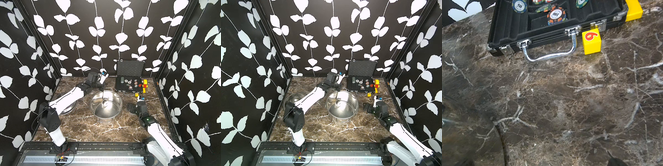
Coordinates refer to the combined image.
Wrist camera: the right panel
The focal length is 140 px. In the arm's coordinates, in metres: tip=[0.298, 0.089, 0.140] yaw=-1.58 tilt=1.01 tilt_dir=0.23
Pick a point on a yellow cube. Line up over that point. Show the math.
Yellow cube: at (591, 40)
Where the gripper would land: (569, 165)
Offset right in the picture ≈ 0.059 m
Offset up in the picture ≈ 0.172 m
Picture right, in the arm's axes = (cos(yaw), sin(yaw)) = (cos(-1.58), sin(-1.58)) = (-0.009, -1.000)
Picture up, in the arm's axes = (-sin(yaw), cos(yaw)) = (1.000, -0.009)
Move = offset right × picture right + offset up × picture up = 0.059 × (-0.009, -1.000) + 0.172 × (1.000, -0.009) = (0.171, -0.061) m
New position = tip + move = (0.298, 0.089) + (0.171, -0.061) = (0.469, 0.028) m
Distance to move = √(0.171² + (-0.061)²) = 0.182 m
Lined up to begin with (within 0.02 m)? 0.182 ≥ 0.02, so no
